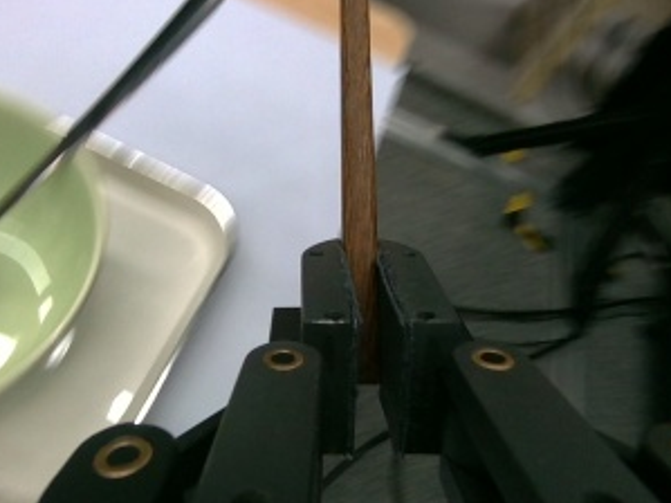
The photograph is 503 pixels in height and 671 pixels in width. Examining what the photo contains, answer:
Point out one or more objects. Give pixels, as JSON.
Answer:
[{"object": "wooden chopstick", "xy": [355, 126]}]

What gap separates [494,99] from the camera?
55.38 inches

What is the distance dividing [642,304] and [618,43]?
0.790m

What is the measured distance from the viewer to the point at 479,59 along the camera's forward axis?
148.7cm

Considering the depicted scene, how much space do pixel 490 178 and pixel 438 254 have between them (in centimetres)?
30.3

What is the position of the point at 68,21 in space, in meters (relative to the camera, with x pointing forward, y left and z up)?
(0.276, 0.156, 0.134)

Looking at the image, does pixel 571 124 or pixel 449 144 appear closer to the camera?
pixel 571 124

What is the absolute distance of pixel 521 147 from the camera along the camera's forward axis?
1179mm

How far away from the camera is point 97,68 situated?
26.4cm

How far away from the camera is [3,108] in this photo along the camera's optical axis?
0.531ft

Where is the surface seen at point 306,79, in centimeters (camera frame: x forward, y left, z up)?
(30.9, 1.9, 10.9)

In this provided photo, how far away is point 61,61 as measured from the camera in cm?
25.9

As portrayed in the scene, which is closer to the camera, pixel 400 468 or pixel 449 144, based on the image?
pixel 400 468

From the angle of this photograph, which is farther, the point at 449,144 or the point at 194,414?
the point at 449,144

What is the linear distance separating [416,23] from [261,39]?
133.2 cm

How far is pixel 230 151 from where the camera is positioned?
0.262 meters

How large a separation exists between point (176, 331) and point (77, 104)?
137 millimetres

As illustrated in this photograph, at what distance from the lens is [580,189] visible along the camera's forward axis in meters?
1.193
